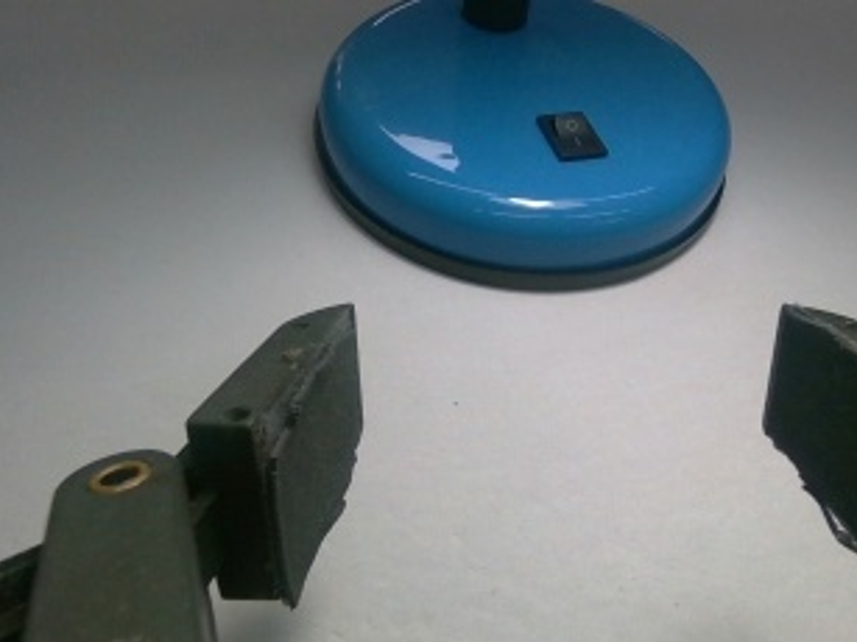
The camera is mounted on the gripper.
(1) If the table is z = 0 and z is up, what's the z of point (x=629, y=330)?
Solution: 0.0 cm
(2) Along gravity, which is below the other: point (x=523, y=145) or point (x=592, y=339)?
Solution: point (x=592, y=339)
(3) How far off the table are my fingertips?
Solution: 4.1 cm
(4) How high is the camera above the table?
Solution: 13.6 cm
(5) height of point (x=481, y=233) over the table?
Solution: 1.6 cm
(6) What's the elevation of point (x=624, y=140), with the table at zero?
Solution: 2.5 cm
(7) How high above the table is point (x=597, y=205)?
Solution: 2.2 cm
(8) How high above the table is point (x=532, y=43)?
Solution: 2.5 cm
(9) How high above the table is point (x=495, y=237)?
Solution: 1.5 cm
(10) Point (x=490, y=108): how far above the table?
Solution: 2.4 cm
